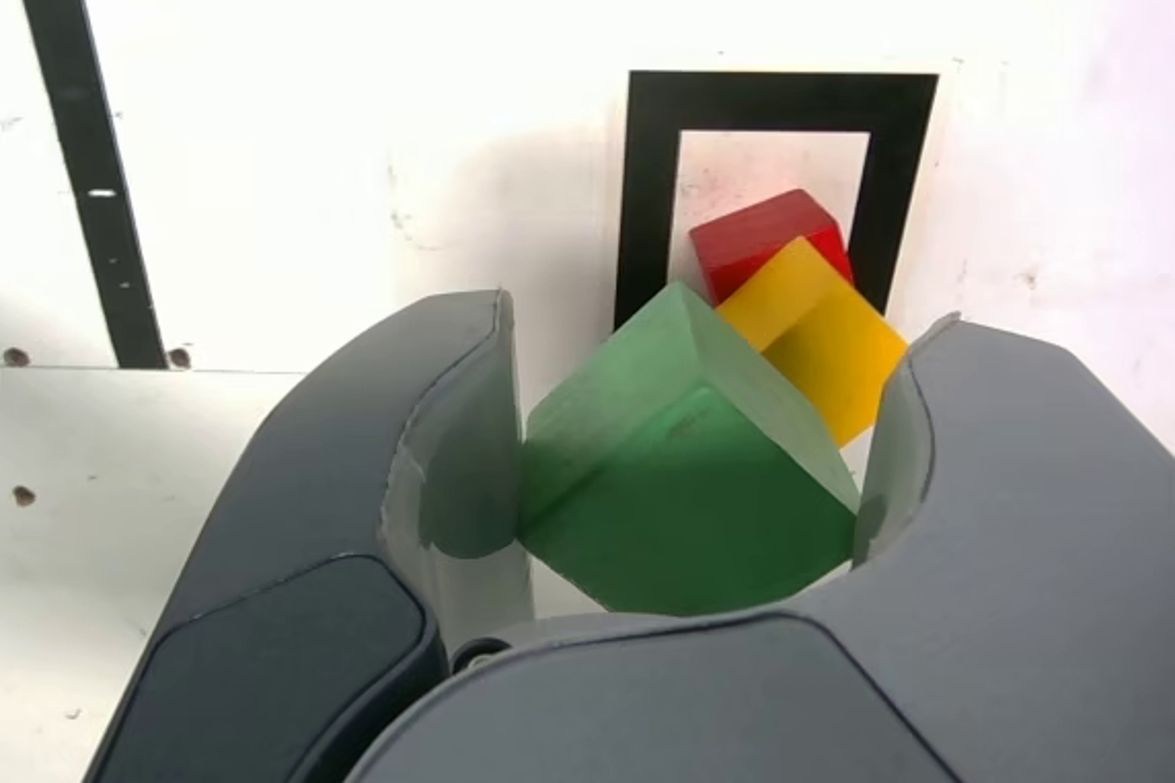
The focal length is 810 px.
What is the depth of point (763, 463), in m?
0.11
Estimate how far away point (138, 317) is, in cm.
29.7
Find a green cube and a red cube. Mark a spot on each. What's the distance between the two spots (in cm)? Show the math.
Green cube: pixel (689, 490), depth ≈ 11.7 cm
Red cube: pixel (734, 243), depth ≈ 25.2 cm
Offset across the image ≈ 7.3 cm
Depth offset = 25.2 - 11.7 = 13.5 cm
Total distance = √(offset across the image² + depth offset²) = √(7.3² + 13.5²) = 15.3 cm
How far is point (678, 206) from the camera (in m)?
0.27
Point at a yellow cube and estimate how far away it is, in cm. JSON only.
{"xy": [798, 311], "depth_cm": 20.3}
